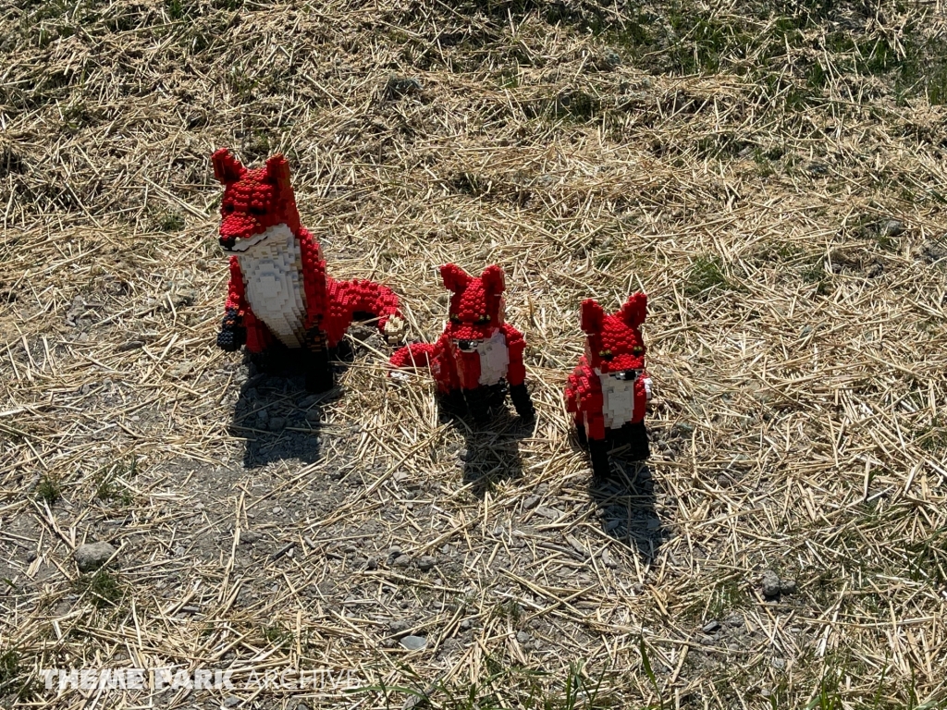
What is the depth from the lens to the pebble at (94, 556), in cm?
381.2
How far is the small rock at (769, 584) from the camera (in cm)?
363.5
